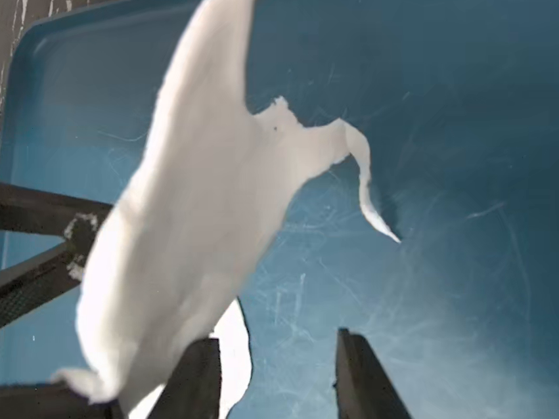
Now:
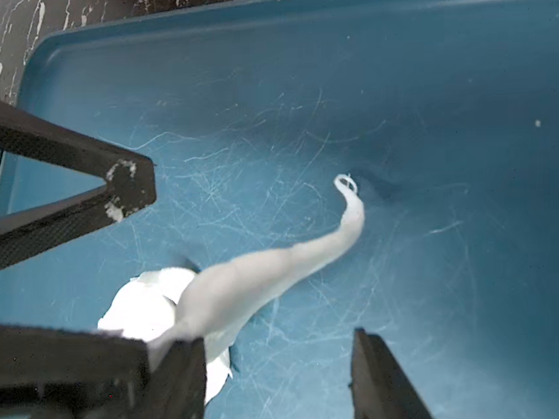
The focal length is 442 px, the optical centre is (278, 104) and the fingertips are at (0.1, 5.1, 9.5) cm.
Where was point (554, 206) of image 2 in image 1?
out of view
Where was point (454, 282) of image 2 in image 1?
[500, 272]
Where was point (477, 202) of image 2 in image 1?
[522, 179]
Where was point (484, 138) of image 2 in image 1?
[527, 105]
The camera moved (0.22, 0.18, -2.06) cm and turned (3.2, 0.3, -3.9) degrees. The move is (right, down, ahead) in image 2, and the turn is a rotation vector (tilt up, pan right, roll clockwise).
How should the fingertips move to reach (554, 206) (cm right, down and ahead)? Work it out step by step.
Same point in image 1: out of view, so can't triangulate
Depth by eye ≈ 13.7 cm
Right of the camera ≈ 8.6 cm
Down from the camera ≈ 3.0 cm
Offset = (right, down, depth) - fingertips = (8.6, 3.0, 13.7) - (0.1, 5.1, 9.5) = (8.5, -2.1, 4.2) cm
Between the fingers? no
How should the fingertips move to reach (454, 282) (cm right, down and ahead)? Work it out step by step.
Same point in image 1: (500, 272)
Lens distortion: small
With the camera's turn undone = (500, 272) rotated by (-3.2, -0.3, 3.9) degrees = (489, 316)
Disparity in x = 489 - 454 = 35 px
Pixels from centre = 489 - 278 = 211 px
Depth = (focal length · move right - pixels from centre · move ahead) / disparity = (442 · 0.22 - 211 · (-2.06)) / 35 = (97.24 - (-434.66)) / 35 = 531.9 / 35 = 15.2 cm
Right of the camera ≈ 6.1 cm
Down from the camera ≈ 5.7 cm
Offset = (right, down, depth) - fingertips = (6.1, 5.7, 15.2) - (0.1, 5.1, 9.5) = (6.0, 0.6, 5.7) cm
Between the fingers? no
